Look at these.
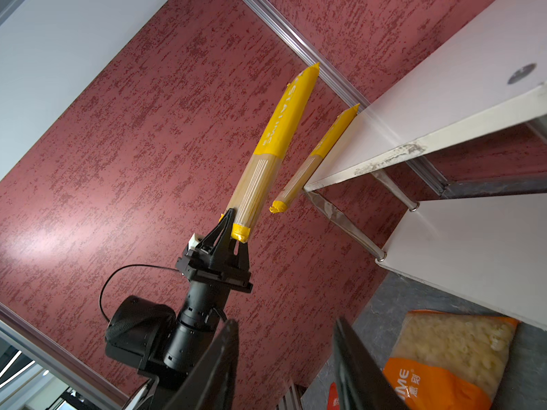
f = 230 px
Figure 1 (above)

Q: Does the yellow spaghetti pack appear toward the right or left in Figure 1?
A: right
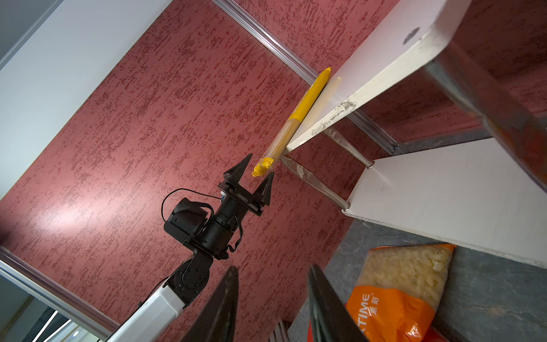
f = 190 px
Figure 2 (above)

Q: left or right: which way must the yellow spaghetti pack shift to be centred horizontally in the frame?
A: left
